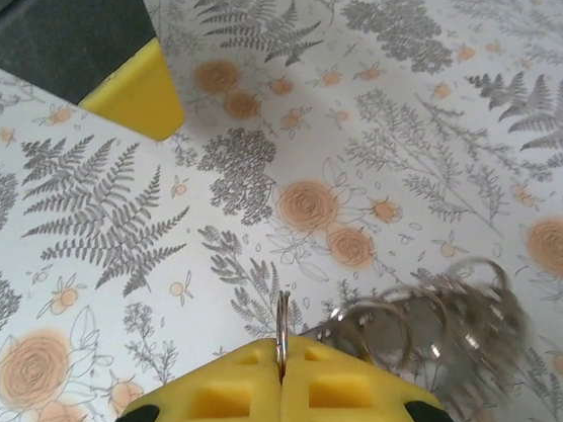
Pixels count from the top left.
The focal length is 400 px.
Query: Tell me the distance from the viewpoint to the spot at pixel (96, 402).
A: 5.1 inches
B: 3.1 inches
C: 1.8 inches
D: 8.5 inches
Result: D: 8.5 inches
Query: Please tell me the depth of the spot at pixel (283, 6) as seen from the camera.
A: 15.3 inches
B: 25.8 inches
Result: A: 15.3 inches
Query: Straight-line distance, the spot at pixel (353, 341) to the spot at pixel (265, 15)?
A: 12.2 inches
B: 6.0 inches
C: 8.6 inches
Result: A: 12.2 inches
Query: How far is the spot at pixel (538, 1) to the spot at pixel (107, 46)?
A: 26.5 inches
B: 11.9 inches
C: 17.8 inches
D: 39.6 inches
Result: C: 17.8 inches
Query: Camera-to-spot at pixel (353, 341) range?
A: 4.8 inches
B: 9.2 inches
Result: B: 9.2 inches
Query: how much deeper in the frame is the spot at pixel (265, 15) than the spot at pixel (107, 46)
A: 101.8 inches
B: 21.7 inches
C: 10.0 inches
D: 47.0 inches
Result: C: 10.0 inches
